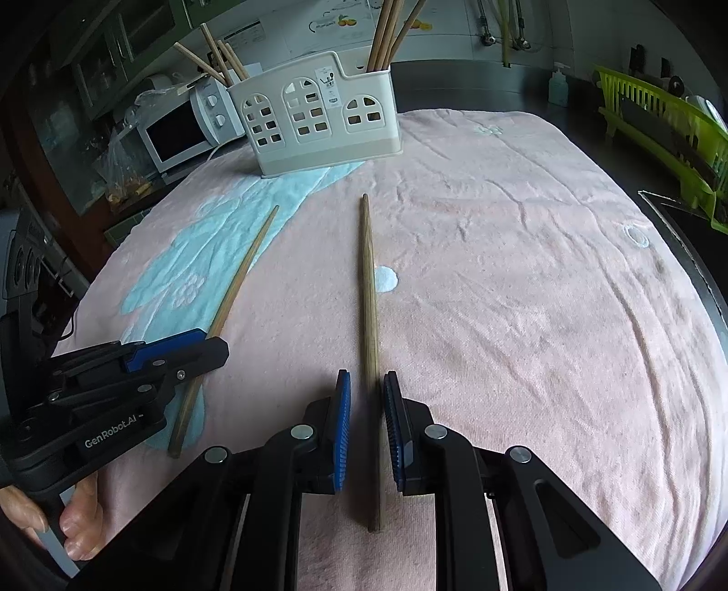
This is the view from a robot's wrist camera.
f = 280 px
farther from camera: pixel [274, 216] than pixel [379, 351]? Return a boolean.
True
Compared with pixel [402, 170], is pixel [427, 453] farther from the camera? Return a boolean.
False
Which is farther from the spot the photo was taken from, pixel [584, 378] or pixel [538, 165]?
Pixel [538, 165].
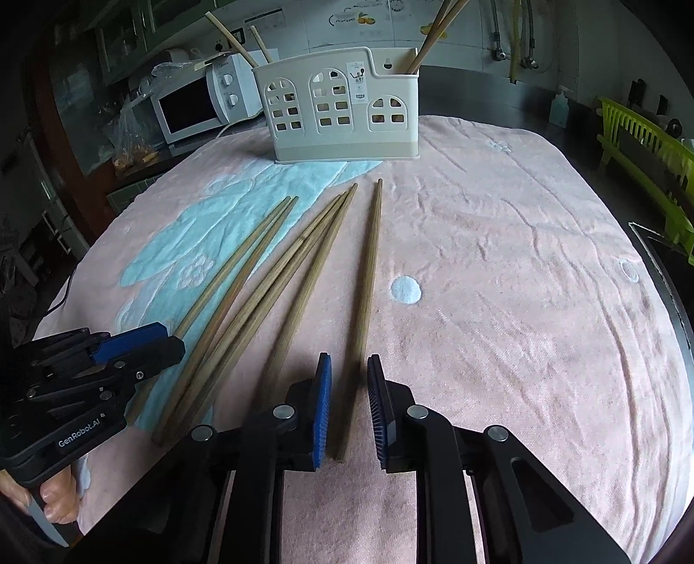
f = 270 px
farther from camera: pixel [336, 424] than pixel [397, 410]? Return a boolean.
True
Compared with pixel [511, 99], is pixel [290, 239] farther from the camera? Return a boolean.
False
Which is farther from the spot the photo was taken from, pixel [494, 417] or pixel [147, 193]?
Pixel [147, 193].
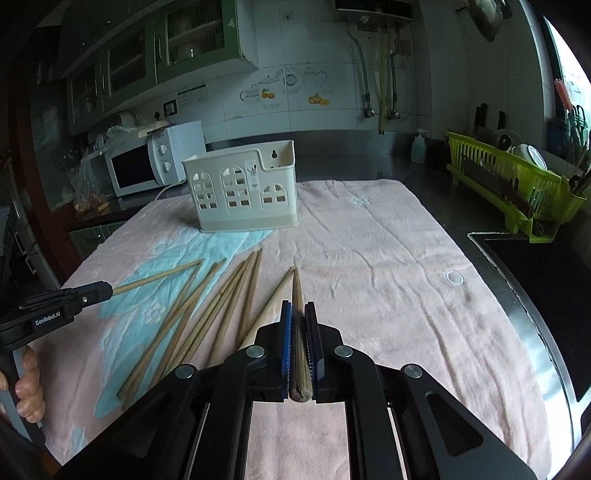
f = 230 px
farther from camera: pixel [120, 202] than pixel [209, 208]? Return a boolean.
True
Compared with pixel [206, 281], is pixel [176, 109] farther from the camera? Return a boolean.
True
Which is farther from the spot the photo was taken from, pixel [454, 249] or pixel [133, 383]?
Pixel [454, 249].
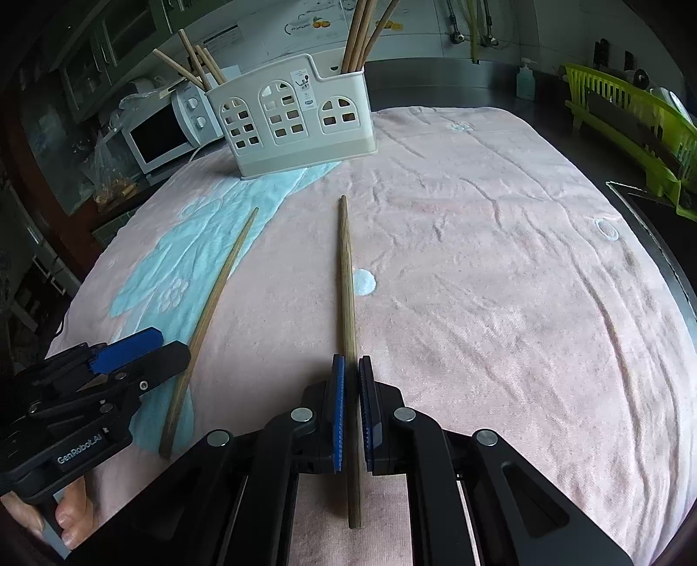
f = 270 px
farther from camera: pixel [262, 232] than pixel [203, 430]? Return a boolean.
True
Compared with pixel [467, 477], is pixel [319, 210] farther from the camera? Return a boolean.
True
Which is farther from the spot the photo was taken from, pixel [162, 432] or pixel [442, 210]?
Pixel [442, 210].
